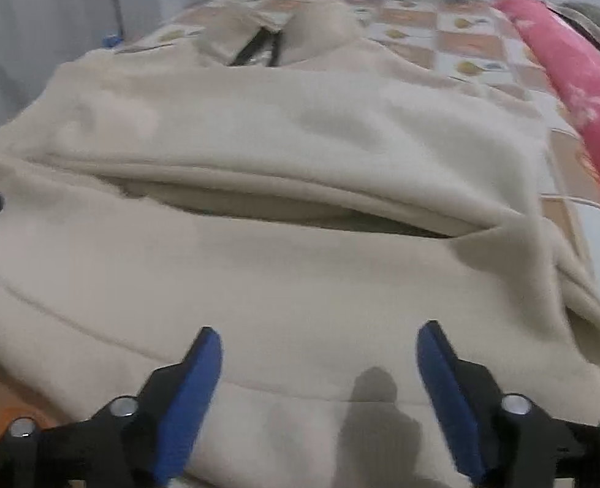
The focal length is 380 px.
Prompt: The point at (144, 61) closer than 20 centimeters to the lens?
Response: Nope

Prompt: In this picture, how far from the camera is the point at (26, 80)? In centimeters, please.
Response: I'd say 113.0 centimeters.

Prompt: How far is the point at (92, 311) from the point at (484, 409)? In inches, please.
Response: Approximately 6.5 inches.

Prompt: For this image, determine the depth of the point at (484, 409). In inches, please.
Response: It's 2.8 inches away.

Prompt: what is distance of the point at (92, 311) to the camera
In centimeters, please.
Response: The depth is 15.9 centimeters.

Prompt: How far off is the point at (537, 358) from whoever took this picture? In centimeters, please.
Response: Roughly 13.2 centimeters from the viewpoint.

